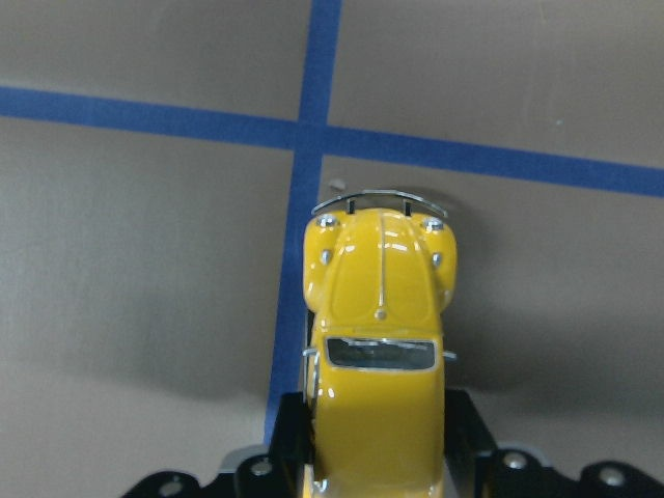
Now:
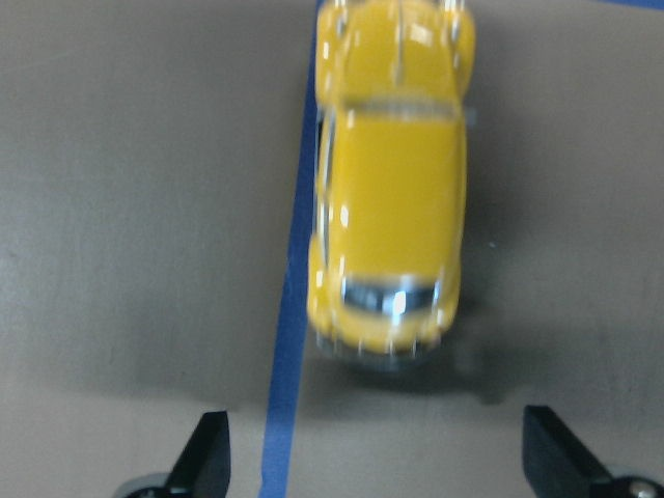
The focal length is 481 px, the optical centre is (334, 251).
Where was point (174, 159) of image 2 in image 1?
[150, 336]
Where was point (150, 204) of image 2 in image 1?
[128, 380]
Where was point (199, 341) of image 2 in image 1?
out of view
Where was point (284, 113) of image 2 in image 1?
[259, 291]
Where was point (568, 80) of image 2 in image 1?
[538, 256]
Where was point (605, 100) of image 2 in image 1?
[575, 274]
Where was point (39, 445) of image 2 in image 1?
out of view
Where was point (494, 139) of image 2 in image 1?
[466, 314]
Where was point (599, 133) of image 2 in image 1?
[569, 306]
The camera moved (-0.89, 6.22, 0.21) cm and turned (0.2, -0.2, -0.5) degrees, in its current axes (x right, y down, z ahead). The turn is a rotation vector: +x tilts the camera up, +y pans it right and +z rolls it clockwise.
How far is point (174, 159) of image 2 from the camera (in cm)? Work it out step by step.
In image 1: (150, 336)
Lens distortion: small
With the camera's turn undone = (150, 336) rotated by (-0.2, 0.2, 0.5) degrees = (151, 336)
Disparity in y = 336 - 159 = 177 px
Pixels from centre = 336 - 251 = 85 px
Depth = (focal length * move down - pixels from centre * move ahead) / disparity = (481 * 6.22 - 85 * 0.21) / 177 = (2991.82 - 17.85) / 177 = 2973.97 / 177 = 16.8 cm
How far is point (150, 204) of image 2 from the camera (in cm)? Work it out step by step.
In image 1: (128, 380)
Lens distortion: small
With the camera's turn undone = (128, 380) rotated by (-0.2, 0.2, 0.5) degrees = (129, 380)
Disparity in y = 380 - 204 = 176 px
Pixels from centre = 380 - 251 = 129 px
Depth = (focal length * move down - pixels from centre * move ahead) / disparity = (481 * 6.22 - 129 * 0.21) / 176 = (2991.82 - 27.09) / 176 = 2964.73 / 176 = 16.8 cm
